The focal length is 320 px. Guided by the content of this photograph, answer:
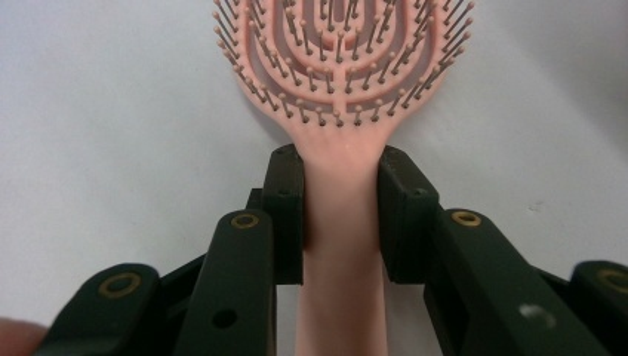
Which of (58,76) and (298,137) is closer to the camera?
(298,137)

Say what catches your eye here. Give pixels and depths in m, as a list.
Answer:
- pink plastic vented hairbrush [341,89]: 0.090 m

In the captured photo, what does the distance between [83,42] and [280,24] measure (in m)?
0.079

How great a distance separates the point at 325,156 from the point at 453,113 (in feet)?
0.168

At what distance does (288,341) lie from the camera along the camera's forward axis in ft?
0.329

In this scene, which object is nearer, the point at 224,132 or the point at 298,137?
the point at 298,137

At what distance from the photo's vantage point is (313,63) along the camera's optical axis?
9.1 centimetres

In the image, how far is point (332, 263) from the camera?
0.296ft

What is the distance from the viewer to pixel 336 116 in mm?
90

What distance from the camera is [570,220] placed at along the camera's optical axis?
0.105 metres

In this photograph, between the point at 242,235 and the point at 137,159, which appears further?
the point at 137,159

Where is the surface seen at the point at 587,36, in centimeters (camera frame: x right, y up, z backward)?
(9.1, 4.7, -10.7)

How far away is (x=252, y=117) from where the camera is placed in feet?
0.370

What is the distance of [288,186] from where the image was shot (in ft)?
0.257

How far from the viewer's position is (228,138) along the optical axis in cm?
11.3

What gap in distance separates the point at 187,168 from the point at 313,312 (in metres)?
0.065

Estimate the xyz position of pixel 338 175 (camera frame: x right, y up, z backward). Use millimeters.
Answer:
(7, 1, -88)

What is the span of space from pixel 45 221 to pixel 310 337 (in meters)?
0.104
